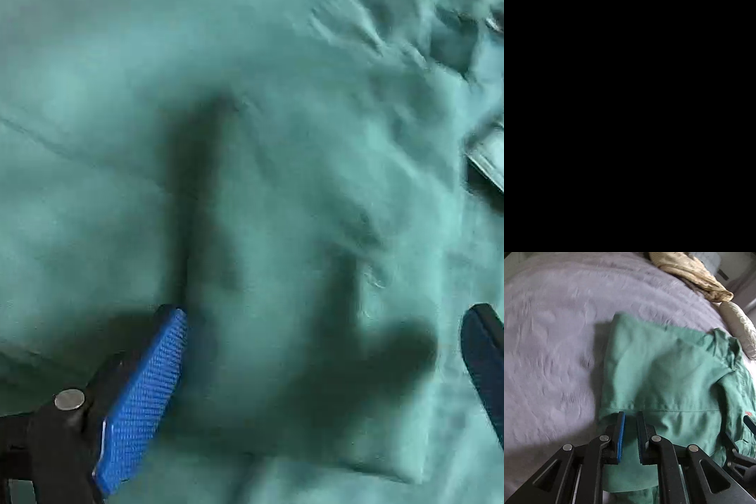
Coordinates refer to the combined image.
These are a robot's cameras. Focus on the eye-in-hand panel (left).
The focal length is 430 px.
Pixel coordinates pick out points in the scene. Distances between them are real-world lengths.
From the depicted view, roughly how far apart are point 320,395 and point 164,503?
5.8 centimetres

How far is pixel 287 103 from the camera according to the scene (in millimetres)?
128

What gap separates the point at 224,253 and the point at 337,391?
47 millimetres

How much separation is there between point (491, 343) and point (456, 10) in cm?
18.6

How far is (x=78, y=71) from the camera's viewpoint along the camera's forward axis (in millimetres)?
162

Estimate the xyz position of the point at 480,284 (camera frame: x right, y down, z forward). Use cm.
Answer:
(8.7, 1.4, 14.9)

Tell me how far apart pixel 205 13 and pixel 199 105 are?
0.191ft

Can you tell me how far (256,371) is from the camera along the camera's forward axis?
109 millimetres

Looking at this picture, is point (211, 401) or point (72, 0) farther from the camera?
point (72, 0)

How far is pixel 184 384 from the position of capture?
0.113 metres

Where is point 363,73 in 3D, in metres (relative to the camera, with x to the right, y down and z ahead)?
(0.039, -0.063, 0.141)

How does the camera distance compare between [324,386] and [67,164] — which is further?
[67,164]

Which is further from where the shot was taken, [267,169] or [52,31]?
[52,31]

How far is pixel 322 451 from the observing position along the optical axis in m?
0.103

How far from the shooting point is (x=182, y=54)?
0.171 metres

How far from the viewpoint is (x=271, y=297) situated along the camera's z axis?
11.3 centimetres

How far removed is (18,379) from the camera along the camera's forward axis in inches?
4.67
